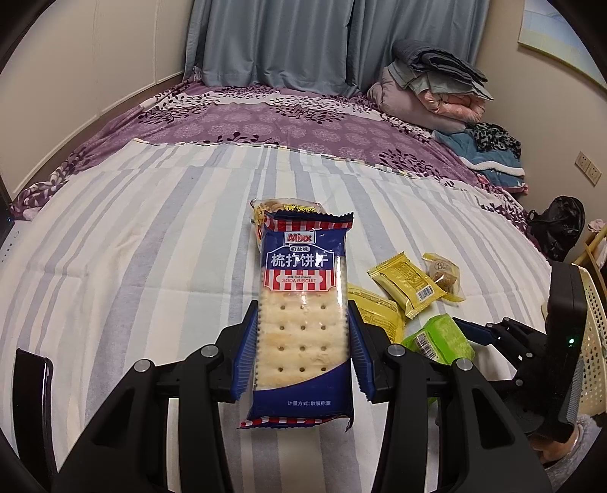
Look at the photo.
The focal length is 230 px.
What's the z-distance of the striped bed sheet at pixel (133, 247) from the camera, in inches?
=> 8.6 inches
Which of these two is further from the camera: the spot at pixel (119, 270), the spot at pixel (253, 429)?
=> The spot at pixel (119, 270)
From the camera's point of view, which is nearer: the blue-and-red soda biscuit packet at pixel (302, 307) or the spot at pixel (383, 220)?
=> The blue-and-red soda biscuit packet at pixel (302, 307)
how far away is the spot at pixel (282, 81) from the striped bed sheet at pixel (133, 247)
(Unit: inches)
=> 51.8 inches
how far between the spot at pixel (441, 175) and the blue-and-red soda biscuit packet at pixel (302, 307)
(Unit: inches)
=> 33.1 inches
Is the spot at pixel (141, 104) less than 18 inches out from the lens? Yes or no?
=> No
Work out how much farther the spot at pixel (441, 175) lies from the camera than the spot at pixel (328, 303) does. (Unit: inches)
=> 23.6 inches
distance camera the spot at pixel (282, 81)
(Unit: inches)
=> 43.4 inches
